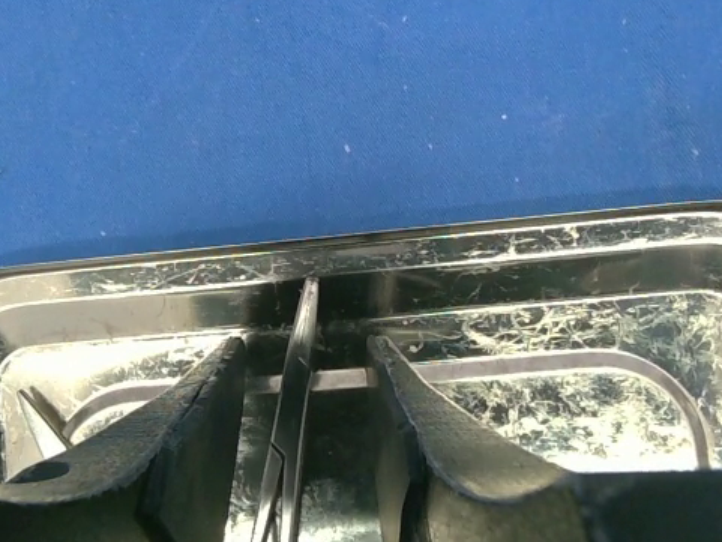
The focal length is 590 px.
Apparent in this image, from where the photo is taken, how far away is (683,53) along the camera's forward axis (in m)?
0.146

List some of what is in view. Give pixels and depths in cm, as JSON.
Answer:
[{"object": "tray", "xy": [631, 275], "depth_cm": 14.9}, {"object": "slim silver instrument", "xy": [296, 395], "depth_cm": 14.6}]

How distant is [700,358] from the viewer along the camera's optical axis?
149mm

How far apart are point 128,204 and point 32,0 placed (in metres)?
0.065

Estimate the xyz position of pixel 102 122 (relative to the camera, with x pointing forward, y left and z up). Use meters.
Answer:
(0.157, 0.071, 0.041)

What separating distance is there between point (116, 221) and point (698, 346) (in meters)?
0.155

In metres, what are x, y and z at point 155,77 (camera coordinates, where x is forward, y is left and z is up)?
(0.155, 0.056, 0.053)

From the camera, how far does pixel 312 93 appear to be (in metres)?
0.152

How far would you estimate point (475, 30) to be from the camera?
0.149 m

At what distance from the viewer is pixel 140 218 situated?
0.157 metres

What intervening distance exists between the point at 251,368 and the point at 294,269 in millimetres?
28

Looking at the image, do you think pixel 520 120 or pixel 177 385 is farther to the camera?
pixel 520 120

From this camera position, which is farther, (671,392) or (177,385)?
(671,392)

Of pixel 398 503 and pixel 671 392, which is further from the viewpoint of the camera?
pixel 671 392

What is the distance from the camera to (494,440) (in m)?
0.086

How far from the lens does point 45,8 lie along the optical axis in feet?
0.514

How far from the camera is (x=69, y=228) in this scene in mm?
158

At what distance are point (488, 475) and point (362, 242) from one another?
0.291 feet
